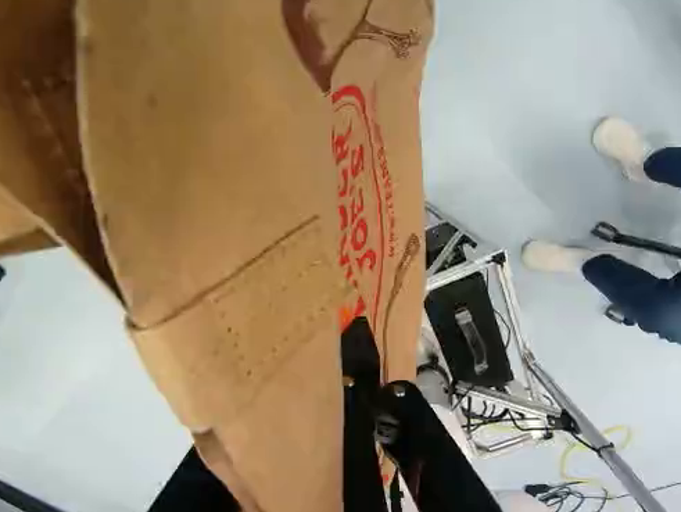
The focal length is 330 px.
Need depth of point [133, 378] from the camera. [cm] 138.6 centimetres.
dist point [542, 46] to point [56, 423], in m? Close to 2.441 metres.
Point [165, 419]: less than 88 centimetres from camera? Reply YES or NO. NO
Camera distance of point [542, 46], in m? Roughly 1.039 metres from the viewpoint.
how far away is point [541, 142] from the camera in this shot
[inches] 45.4 inches, roughly.
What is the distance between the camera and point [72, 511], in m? The depth is 1.671 metres.
